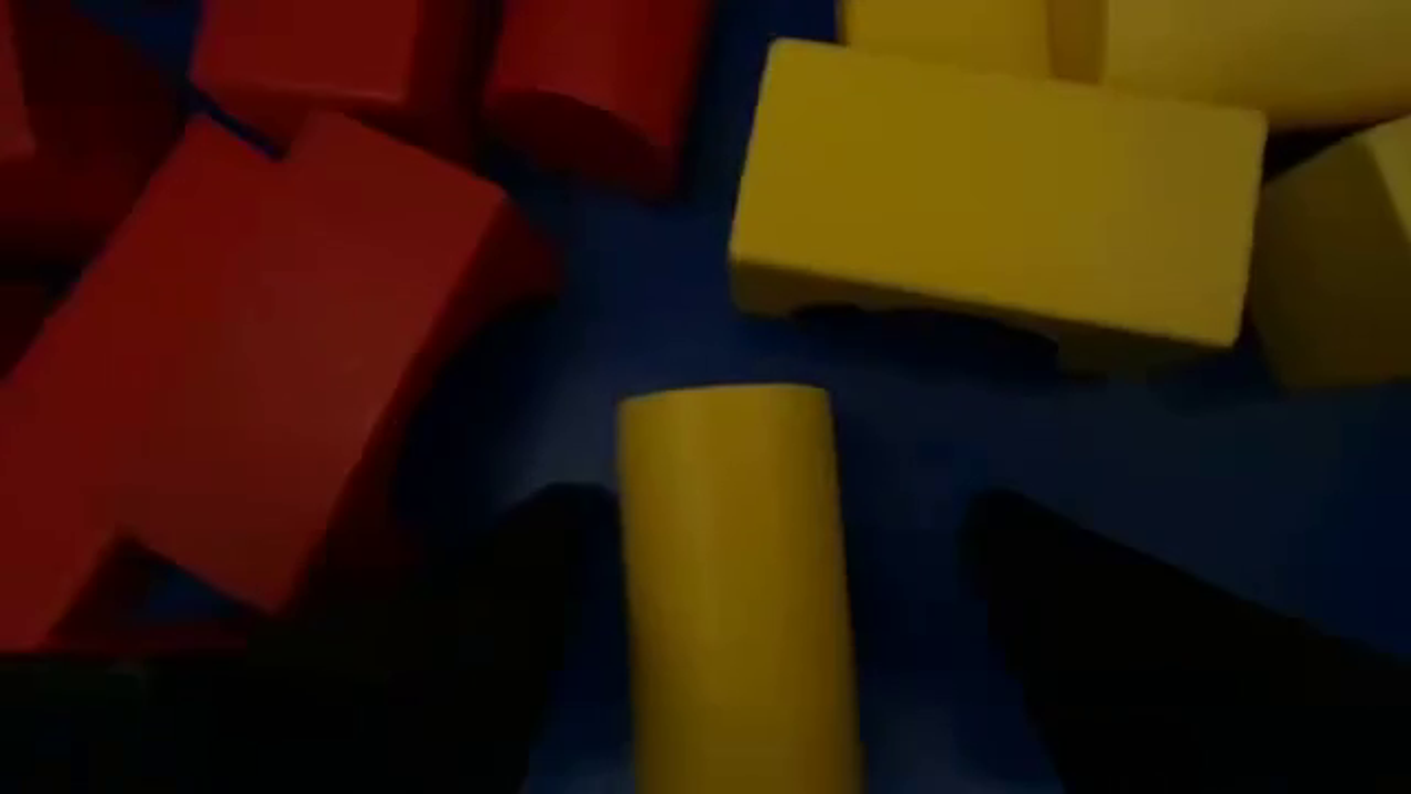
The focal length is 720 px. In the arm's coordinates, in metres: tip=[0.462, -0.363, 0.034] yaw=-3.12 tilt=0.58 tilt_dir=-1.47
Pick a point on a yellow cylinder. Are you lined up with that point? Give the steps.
Yellow cylinder: at (735, 578)
Going straight down, the gripper lands at: (781, 521)
Error right in the image: about -0.006 m
Error up in the image: about -0.008 m
Image right, in the arm's axes = (cos(yaw), sin(yaw)) = (cos(-3.12), sin(-3.12)) = (-1.000, -0.022)
Image up, in the arm's axes = (-sin(yaw), cos(yaw)) = (0.022, -1.000)
Move = error right * image right + error up * image up = -0.006 * (-1.000, -0.022) + (-0.008) * (0.022, -1.000) = (0.006, 0.008) m
New position = tip + move = (0.462, -0.363) + (0.006, 0.008) = (0.468, -0.355) m
Distance to move = sqrt(0.006^2 + 0.008^2) = 0.010 m
Lined up (within 0.02 m)? 0.010 < 0.02, so yes
